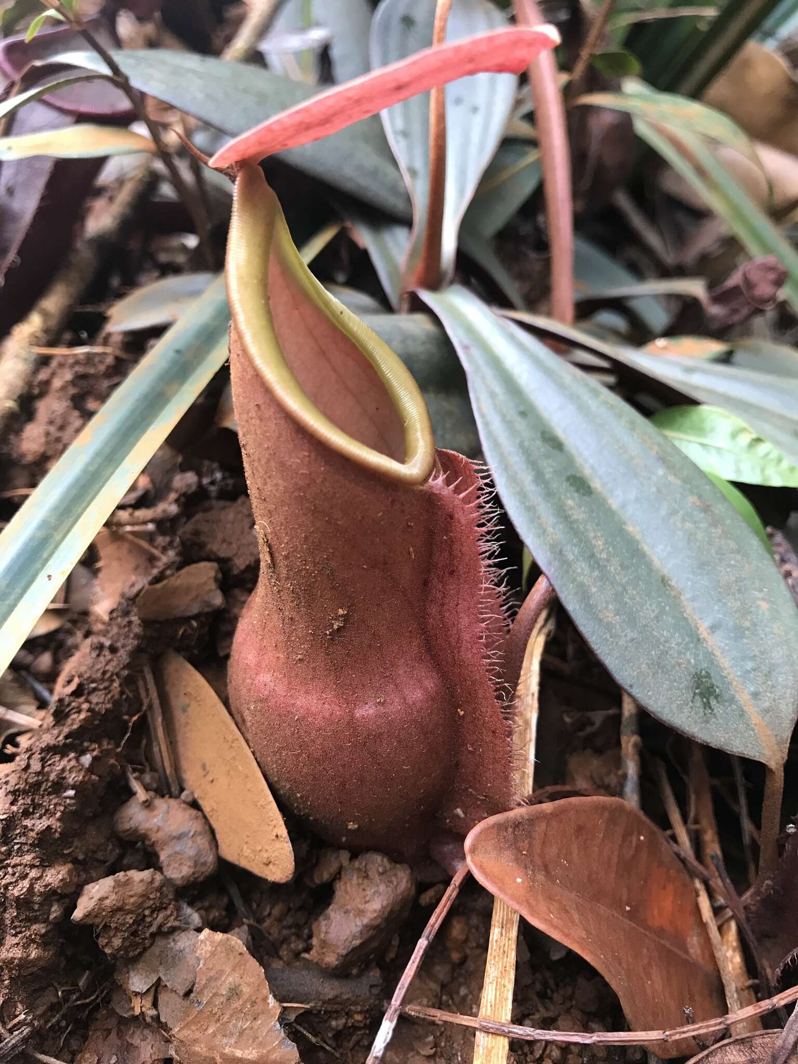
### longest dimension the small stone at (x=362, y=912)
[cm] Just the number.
2.0

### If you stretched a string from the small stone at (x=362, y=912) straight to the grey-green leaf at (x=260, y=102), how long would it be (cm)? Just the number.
17.0

